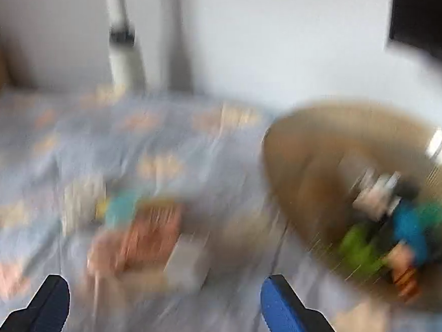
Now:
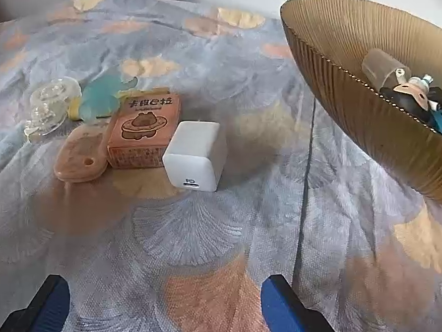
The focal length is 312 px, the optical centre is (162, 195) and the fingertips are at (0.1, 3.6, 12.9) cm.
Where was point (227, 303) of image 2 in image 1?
out of view
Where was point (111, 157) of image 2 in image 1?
[128, 260]
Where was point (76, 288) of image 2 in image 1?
out of view
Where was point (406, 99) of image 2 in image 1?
[368, 202]
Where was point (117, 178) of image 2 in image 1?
[132, 278]
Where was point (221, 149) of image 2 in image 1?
[207, 258]
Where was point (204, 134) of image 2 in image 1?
[196, 247]
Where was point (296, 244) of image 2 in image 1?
out of view
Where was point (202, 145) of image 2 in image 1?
[193, 255]
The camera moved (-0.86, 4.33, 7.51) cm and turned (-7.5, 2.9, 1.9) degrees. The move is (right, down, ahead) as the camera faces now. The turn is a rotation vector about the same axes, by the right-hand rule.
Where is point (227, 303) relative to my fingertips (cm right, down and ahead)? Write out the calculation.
Same point in image 1: out of view, so can't triangulate
Depth ≈ 12.7 cm
Right of the camera ≈ 2.8 cm
Down from the camera ≈ 4.7 cm
From the fingertips = (right, down, depth) - fingertips = (2.8, 4.7, 12.7) - (0.1, 3.6, 12.9) = (2.7, 1.1, -0.2) cm
If I closed now, would that point be between the fingertips? maybe
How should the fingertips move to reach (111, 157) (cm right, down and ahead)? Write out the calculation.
Same point in image 1: (128, 260)
Lens distortion: small
Corrected for the turn = (128, 260) rotated by (7.5, -2.9, -1.9) degrees = (114, 220)
Shift in y = 220 - 157 = 63 px
Pixels from centre = 220 - 195 = 25 px
Depth = (focal length × move down - pixels from centre × move ahead) / shift = (312 × 4.33 - 25 × 7.51) / 63 = (1350.96 - 187.75) / 63 = 1163.21 / 63 = 18.5 cm
Right of the camera = (x - centre x) × depth / focal length = (111 - 162) × 18.5 / 312 = -3.0 cm
Down from the camera = (y - centre y) × depth / focal length = (157 - 195) × 18.5 / 312 = -2.3 cm
From the fingertips = (right, down, depth) - fingertips = (-3.0, -2.3, 18.5) - (0.1, 3.6, 12.9) = (-3.1, -5.9, 5.6) cm
If I closed now, would that point be between the fingertips? no
